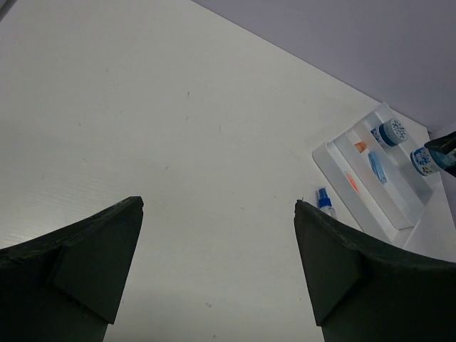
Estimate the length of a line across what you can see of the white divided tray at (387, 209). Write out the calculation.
Physical span ~ 26.9 cm
Edges: (350, 129), (415, 224)
Apparent span = sqrt((415 - 350)**2 + (224 - 129)**2) = 115 px
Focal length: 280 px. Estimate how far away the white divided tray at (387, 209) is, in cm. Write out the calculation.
Depth = focal length * physical span / apparent span = 280 * 26.9 / 115 = 65.5 cm
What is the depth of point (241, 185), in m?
0.493
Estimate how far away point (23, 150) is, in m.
0.359
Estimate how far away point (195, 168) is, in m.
0.464
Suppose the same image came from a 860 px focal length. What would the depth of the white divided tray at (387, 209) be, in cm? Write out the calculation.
Depth = focal length * physical span / apparent span = 860 * 26.9 / 115 = 201.2 cm
